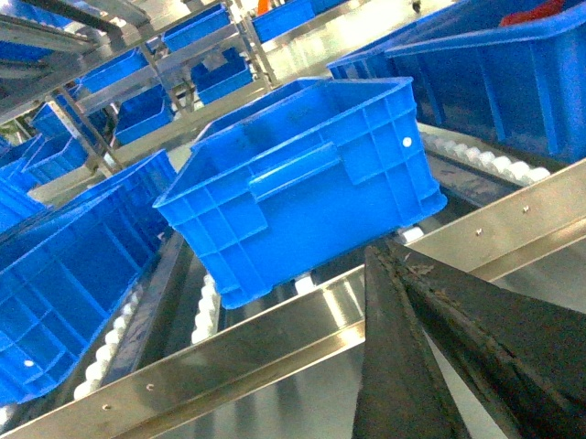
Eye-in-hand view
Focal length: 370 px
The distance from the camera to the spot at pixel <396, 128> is 15.9 inches.
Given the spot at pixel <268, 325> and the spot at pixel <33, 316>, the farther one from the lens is the spot at pixel <33, 316>.
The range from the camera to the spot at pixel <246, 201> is 16.1 inches.
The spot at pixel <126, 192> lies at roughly 30.1 inches from the camera.
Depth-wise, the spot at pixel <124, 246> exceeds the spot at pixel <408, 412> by 25.8 inches.
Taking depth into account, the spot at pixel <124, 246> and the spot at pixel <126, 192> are 5.0 inches apart.
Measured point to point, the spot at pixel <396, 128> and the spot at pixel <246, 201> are 7.3 inches apart.
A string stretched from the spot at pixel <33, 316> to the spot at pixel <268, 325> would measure 12.7 inches.
